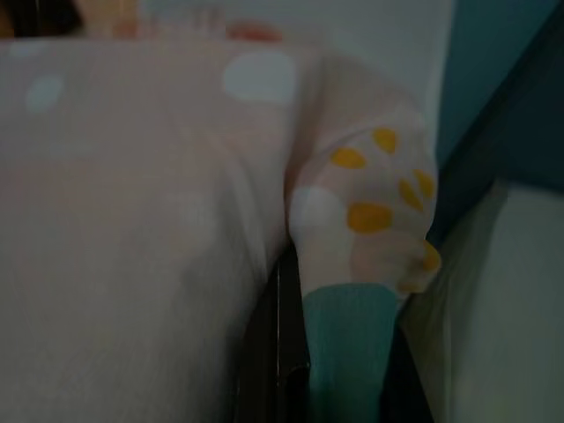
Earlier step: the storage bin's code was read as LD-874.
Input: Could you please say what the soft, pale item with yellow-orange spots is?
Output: It appears to be a piece of patterned fabric.
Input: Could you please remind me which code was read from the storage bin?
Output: It was LD-874.
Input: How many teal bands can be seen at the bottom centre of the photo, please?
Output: Just one.
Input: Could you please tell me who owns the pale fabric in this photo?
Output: I'm sorry, but the photo can't show who owns it.
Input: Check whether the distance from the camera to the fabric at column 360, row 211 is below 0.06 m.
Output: no
